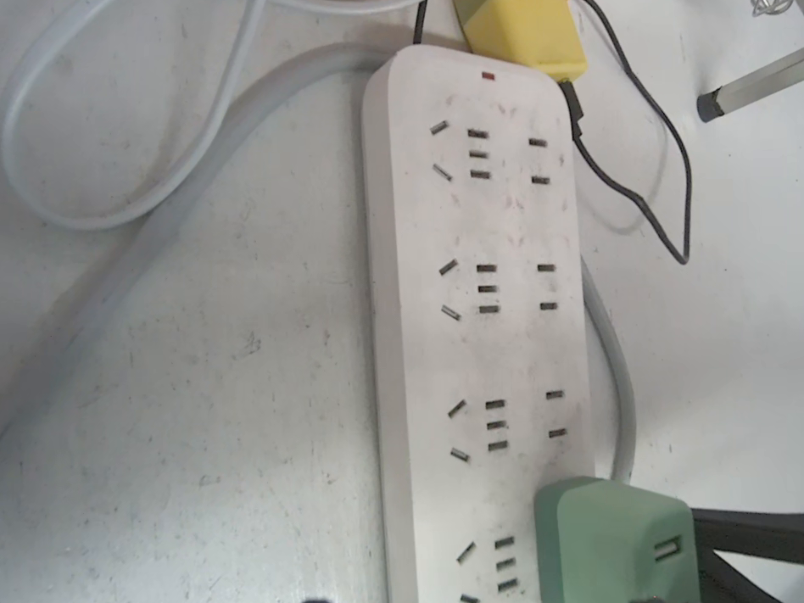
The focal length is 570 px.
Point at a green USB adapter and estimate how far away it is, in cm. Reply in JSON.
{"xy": [606, 546], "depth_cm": 17.1}
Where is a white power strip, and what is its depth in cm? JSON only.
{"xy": [475, 290], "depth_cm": 20.0}
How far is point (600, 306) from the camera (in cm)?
29.1
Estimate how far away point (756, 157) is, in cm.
45.3
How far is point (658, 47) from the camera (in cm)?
37.5
